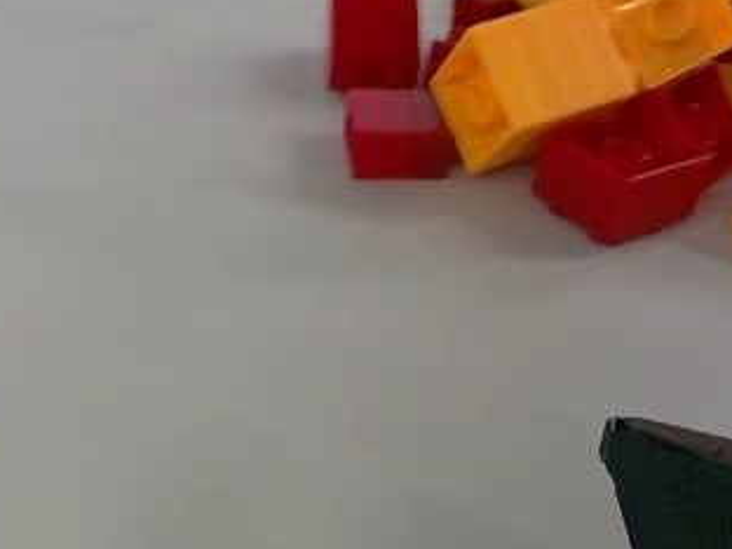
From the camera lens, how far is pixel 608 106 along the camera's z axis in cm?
24.3

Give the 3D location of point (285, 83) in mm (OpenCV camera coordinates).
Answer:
(-28, -64, 321)

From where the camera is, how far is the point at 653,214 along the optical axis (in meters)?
0.241

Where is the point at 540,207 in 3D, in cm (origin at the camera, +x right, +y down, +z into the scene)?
(4.6, -1.7, 26.2)

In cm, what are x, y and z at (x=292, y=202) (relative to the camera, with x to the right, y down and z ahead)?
(-2.1, -2.0, 26.0)

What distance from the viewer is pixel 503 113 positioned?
239 millimetres

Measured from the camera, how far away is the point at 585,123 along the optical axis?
0.246m

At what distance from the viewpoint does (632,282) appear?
238 mm

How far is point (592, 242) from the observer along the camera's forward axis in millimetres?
250

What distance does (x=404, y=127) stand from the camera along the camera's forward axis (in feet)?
0.861

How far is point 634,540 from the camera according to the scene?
0.100m

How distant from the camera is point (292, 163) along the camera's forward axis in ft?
0.910
